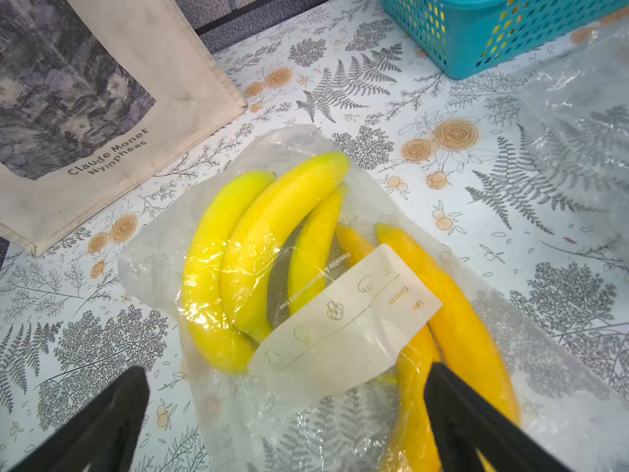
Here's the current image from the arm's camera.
Question: Looking at the image, does the yellow banana seen at (312, 248) sit to the right of the end effector? (Y/N)
Answer: Y.

Question: Relative to where the hand is now, is the teal basket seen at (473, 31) left or right?
Answer: Right.

Question: Up or down from the gripper's aim in the wrist cam: how far to the teal basket? Roughly is fine.
Answer: 111 millimeters up.

Question: The yellow banana seen at (312, 248): how far in front of the fingers, along the direction the hand points? Roughly is fine.
Answer: Roughly 113 millimeters.

Question: Going 600 millimeters along the direction the fingers point: short of the teal basket still? (Y/N)
Answer: N.

